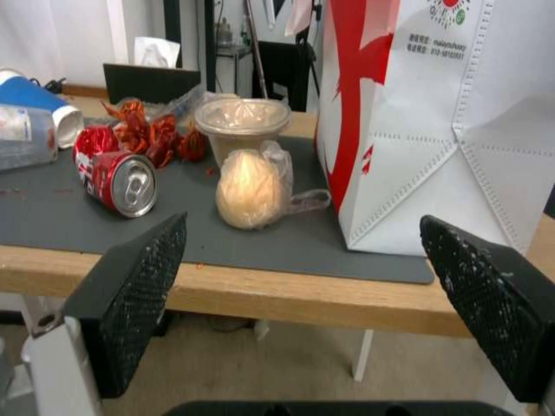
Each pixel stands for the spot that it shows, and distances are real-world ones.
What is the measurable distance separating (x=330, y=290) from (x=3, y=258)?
31.1 cm

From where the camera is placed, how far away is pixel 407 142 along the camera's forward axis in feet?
0.891

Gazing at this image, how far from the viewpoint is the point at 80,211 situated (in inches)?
13.19

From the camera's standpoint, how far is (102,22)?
2.501 ft

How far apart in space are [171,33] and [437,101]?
3.040 feet

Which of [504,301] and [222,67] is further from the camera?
[222,67]

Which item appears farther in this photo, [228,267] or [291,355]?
[291,355]

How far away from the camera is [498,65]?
252 millimetres

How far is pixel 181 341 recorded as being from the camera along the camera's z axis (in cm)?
125.5

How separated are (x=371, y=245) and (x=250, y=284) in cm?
13.6

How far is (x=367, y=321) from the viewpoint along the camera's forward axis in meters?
0.256

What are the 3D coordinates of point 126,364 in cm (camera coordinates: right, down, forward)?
(-4.3, 3.3, 7.9)

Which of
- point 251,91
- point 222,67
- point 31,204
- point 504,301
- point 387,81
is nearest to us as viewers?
point 504,301

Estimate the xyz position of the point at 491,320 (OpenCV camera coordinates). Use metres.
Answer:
(0.062, 0.024, 0.081)

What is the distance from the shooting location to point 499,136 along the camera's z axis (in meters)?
0.272

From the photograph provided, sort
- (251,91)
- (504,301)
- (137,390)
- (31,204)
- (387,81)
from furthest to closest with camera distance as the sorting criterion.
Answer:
(251,91)
(137,390)
(31,204)
(387,81)
(504,301)

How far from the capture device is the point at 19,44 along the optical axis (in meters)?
0.830

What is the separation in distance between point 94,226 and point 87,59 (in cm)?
67.9

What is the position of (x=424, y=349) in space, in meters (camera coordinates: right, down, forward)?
(0.675, 0.495, 1.306)

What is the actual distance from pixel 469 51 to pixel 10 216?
49.1 centimetres

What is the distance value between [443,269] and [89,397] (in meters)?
0.112

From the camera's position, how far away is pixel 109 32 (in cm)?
77.2

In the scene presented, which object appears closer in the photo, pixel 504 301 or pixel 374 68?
pixel 504 301
